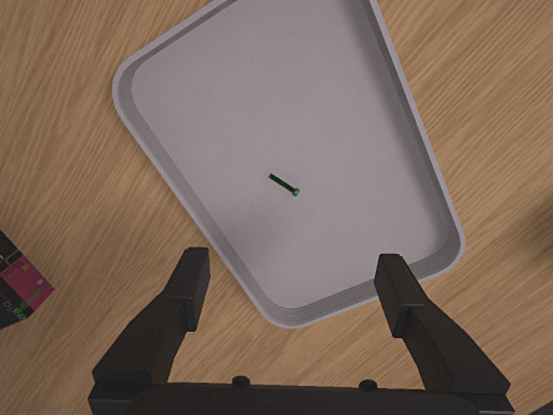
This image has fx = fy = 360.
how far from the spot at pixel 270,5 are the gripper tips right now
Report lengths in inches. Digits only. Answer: 6.1
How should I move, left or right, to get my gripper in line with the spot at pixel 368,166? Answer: right
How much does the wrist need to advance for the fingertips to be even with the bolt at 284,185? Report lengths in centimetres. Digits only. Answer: 10.2
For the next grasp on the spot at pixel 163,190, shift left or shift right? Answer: left
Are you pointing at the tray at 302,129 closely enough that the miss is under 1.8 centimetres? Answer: nope
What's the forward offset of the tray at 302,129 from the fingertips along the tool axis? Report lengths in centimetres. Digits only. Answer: 10.8
